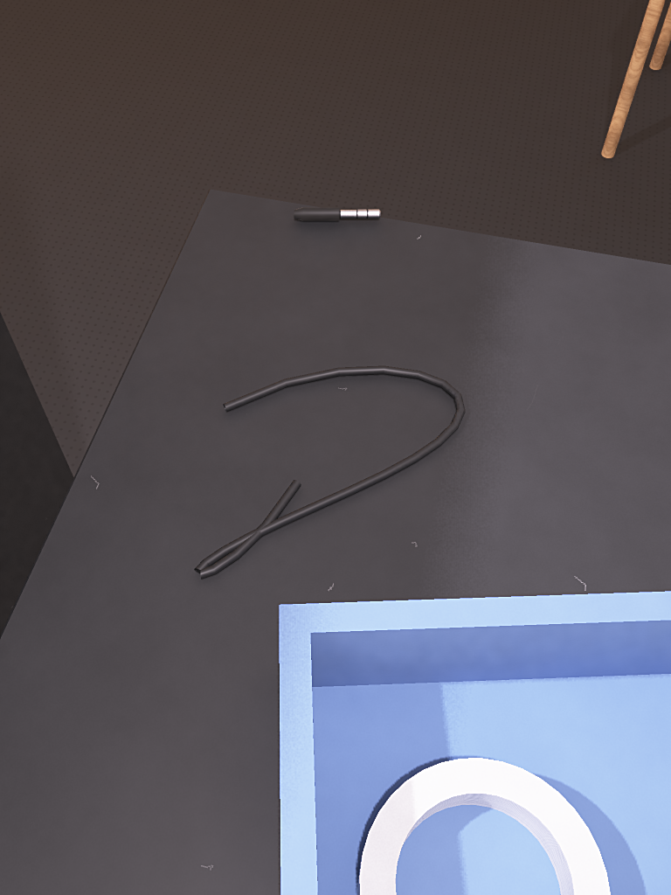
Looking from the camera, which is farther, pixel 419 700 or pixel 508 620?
pixel 419 700

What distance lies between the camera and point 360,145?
6.401ft

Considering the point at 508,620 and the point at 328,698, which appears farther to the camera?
the point at 328,698

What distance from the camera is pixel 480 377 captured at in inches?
22.06

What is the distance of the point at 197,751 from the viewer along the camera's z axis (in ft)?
1.401

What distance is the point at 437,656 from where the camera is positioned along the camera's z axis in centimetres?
41.4

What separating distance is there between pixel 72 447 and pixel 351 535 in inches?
43.07

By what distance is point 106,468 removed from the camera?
51.8 centimetres

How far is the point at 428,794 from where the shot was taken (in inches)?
15.42

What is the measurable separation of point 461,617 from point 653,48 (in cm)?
221.4

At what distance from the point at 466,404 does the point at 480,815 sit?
24.3 cm

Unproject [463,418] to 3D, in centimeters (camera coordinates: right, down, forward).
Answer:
(8.0, -1.8, 54.2)

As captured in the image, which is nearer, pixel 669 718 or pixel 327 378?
pixel 669 718

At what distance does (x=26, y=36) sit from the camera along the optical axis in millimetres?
2175

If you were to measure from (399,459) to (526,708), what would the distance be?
0.530ft

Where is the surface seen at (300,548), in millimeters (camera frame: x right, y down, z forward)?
(-19, 57, 490)

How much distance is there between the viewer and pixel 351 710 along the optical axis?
1.432ft

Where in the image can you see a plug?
[333,214]
